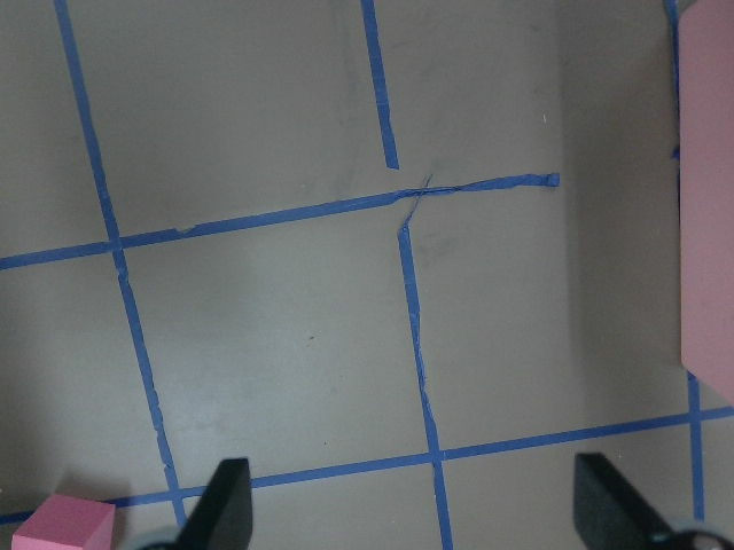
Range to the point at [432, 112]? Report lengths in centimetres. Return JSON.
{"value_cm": 43.2}

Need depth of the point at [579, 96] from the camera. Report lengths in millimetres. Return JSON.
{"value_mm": 430}

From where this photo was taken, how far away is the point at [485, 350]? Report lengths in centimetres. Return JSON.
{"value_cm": 46.8}

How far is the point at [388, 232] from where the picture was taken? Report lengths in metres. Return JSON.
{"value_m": 0.449}

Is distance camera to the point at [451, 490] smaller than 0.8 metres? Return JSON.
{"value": true}

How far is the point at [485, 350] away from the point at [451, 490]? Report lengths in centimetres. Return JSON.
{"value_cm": 13.8}

